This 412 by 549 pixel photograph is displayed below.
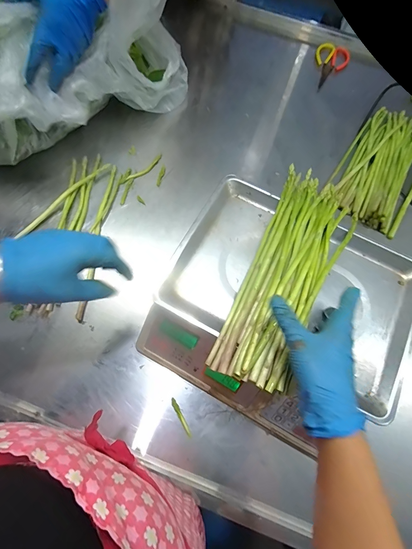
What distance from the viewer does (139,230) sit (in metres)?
0.559

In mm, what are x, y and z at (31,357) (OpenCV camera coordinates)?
(-277, 131, 460)

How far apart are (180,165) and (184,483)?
565 millimetres

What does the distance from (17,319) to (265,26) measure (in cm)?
95.5

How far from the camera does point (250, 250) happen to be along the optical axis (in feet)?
1.452

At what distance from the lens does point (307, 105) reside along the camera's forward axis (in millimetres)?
695

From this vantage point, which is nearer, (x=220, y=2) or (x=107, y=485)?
(x=107, y=485)

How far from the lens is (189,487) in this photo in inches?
15.93

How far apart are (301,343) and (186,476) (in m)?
0.275

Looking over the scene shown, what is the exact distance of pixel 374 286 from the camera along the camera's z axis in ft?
1.435

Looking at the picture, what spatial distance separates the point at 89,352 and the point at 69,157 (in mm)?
411

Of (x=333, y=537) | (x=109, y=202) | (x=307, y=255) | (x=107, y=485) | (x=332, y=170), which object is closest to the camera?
(x=107, y=485)

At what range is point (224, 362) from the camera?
13.73 inches

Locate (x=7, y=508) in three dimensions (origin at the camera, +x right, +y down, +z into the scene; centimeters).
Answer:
(-11.7, 13.8, 17.1)

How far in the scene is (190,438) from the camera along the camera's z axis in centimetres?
43.3

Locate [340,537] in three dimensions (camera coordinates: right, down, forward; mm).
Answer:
(107, 209, 232)

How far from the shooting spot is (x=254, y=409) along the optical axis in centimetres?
42.9

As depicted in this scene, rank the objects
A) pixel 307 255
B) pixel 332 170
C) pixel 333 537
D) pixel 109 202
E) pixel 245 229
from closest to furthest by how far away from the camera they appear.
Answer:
pixel 333 537 → pixel 307 255 → pixel 245 229 → pixel 109 202 → pixel 332 170

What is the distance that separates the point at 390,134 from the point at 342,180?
0.163m

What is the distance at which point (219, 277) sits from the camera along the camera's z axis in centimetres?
42.3

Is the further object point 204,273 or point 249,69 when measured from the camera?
point 249,69

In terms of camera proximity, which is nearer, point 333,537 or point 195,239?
point 333,537

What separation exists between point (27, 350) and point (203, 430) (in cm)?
30.2
